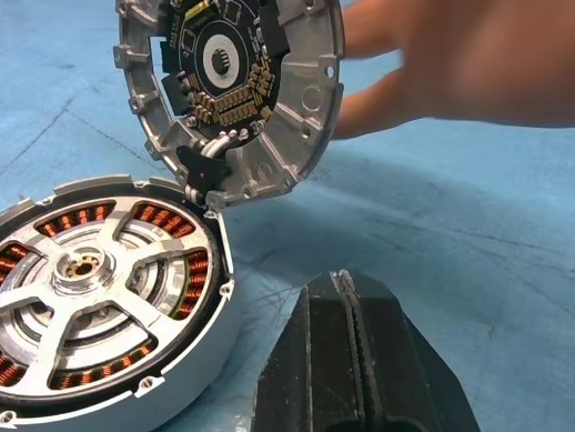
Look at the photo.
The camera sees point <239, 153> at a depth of 15.1 centimetres.
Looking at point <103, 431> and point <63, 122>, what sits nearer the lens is point <103, 431>.
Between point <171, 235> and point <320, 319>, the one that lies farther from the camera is point <171, 235>.
